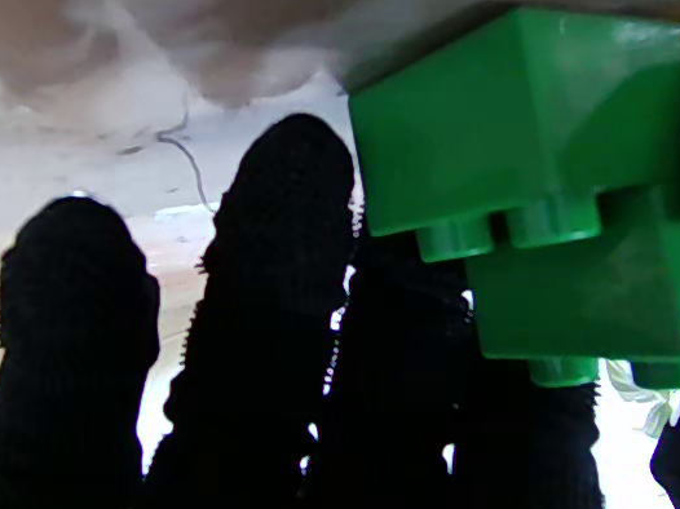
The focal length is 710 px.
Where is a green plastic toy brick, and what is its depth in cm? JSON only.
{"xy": [521, 133], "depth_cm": 7.3}
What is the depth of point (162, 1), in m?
0.060
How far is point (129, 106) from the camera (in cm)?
8.3
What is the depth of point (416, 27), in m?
0.074
